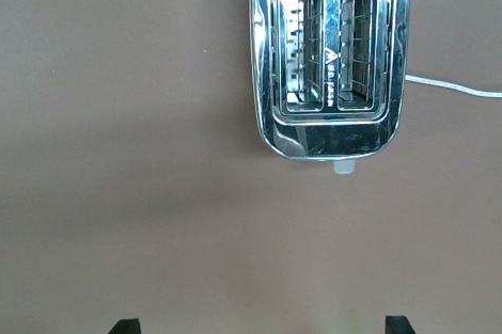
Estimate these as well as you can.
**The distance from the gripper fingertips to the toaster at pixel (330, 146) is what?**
Around 0.289 meters

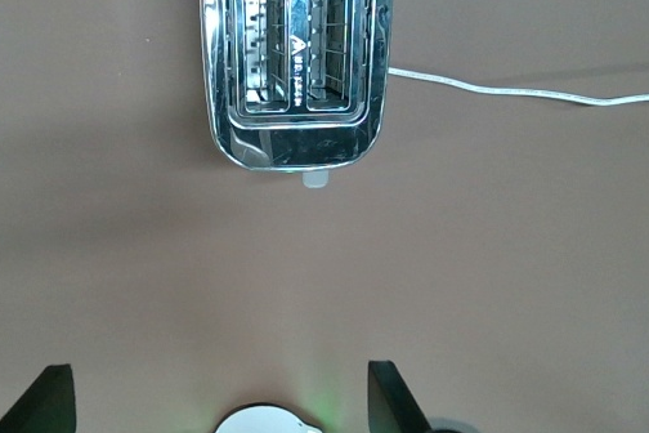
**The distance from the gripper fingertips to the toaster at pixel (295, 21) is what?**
Around 0.308 meters

